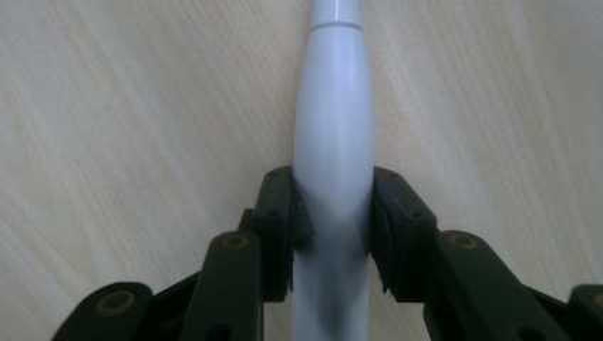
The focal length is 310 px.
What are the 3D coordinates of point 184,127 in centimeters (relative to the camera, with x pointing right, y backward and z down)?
(-4.2, -11.0, -1.5)

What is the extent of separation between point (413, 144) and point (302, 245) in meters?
0.056

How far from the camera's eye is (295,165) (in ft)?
0.289

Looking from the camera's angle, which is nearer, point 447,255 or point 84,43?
point 447,255

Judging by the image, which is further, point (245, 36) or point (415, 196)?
point (245, 36)

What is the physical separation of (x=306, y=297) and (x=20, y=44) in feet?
0.419

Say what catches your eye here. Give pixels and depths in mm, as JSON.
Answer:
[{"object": "white toothbrush-like handle", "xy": [334, 134], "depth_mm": 80}]

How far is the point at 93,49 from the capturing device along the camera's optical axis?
4.19 inches

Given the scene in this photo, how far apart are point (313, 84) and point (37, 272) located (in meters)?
0.126

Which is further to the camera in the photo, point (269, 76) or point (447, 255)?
point (269, 76)

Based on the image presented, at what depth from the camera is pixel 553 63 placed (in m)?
0.108

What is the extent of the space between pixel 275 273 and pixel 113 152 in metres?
0.079

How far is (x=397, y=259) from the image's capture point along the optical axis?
0.241 feet

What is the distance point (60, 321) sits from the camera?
0.393 ft

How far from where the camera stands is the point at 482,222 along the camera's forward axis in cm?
11.5

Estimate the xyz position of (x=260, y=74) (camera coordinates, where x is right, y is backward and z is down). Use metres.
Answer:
(-0.014, -0.108, -0.033)

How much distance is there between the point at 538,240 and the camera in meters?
0.116

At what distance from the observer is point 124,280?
0.117 meters
